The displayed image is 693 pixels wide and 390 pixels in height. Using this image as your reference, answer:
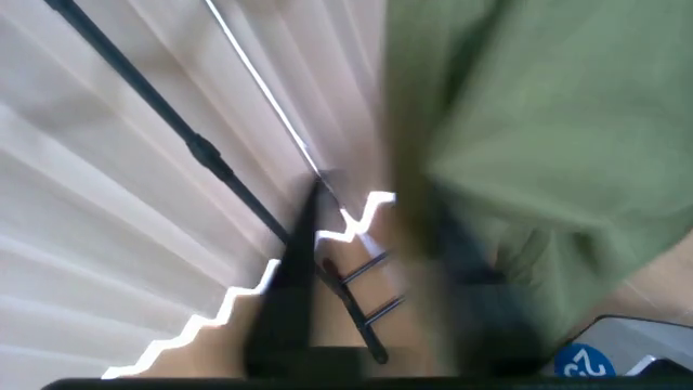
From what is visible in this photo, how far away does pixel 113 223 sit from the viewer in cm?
89.6

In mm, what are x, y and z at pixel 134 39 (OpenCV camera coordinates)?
(-374, -280, 639)

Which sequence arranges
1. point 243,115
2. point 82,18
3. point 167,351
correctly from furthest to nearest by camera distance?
1. point 167,351
2. point 243,115
3. point 82,18

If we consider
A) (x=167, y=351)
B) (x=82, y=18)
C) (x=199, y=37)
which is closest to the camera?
(x=82, y=18)

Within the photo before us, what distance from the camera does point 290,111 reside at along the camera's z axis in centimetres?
86.4

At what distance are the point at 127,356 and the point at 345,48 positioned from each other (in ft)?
4.30

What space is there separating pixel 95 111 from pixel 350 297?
0.88 metres

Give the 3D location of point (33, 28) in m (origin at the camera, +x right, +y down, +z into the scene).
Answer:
(-0.481, -0.258, 0.552)

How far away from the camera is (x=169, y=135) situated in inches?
30.00

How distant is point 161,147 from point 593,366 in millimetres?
1006

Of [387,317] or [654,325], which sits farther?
[387,317]

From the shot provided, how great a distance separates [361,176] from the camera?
1174mm

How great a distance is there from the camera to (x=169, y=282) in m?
1.13

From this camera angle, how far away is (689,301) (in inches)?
36.12

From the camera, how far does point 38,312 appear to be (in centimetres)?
96.4

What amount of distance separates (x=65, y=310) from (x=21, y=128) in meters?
0.62

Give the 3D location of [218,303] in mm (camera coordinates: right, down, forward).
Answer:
(-458, 408, 1313)

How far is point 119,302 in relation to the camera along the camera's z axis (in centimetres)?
107.8

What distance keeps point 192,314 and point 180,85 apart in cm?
88.8

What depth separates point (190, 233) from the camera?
0.99 metres

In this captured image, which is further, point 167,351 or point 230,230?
point 167,351

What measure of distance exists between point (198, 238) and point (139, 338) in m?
0.53

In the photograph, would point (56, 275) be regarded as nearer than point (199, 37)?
No
